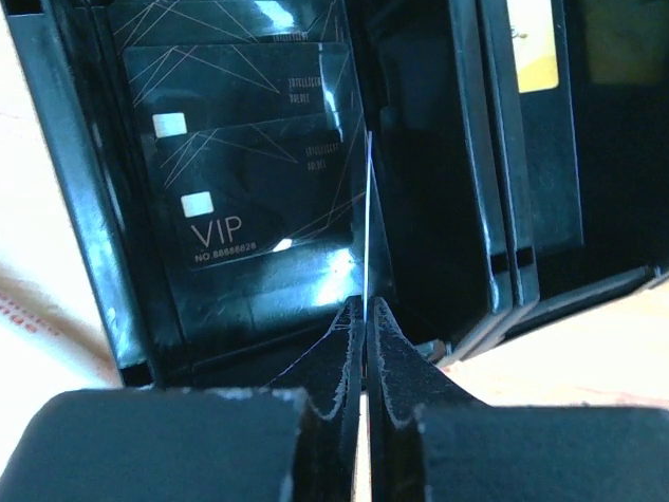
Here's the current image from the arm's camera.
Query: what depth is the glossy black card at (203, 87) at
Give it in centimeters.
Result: 17.5 cm
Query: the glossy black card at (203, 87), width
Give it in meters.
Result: 0.030 m
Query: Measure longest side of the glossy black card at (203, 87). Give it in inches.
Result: 3.5 in
